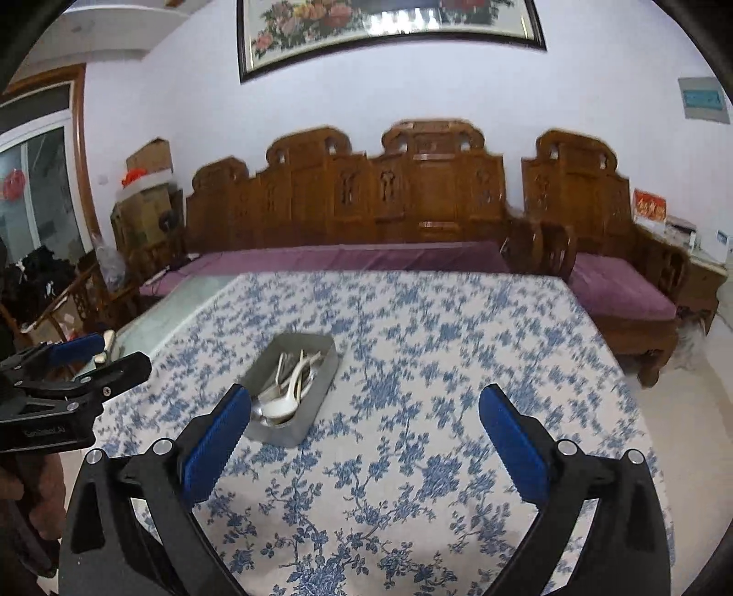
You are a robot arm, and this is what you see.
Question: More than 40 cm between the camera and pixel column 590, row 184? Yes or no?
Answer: yes

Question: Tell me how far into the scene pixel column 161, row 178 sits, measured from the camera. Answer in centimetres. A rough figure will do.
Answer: 153 cm

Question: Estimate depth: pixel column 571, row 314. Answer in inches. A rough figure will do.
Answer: 22 in

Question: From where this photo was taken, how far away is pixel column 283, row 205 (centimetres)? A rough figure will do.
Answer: 153 cm

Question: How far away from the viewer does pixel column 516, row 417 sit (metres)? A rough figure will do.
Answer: 0.09 m

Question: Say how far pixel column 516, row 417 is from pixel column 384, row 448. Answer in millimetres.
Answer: 299 mm

